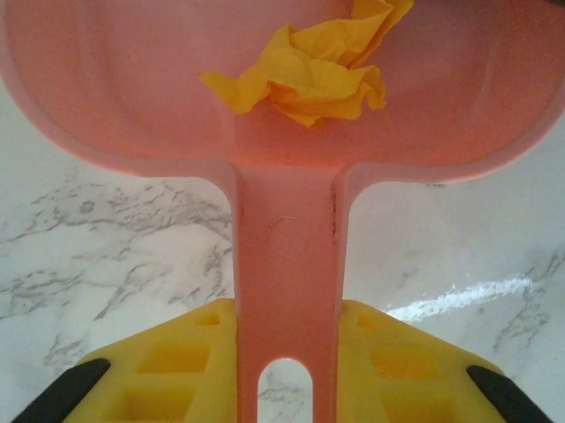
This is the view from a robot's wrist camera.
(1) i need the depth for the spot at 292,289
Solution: The camera is separated from the spot at 292,289 by 8.8 centimeters.
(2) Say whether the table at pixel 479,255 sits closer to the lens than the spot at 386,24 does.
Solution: no
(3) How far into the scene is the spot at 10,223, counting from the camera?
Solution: The camera sees the spot at 10,223 at a depth of 13.2 centimeters.
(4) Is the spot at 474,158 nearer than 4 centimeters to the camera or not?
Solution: no
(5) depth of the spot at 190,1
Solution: In this image, the depth of the spot at 190,1 is roughly 11.4 centimeters.
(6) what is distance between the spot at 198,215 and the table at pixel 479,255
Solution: The distance from the spot at 198,215 to the table at pixel 479,255 is 9.8 centimeters.
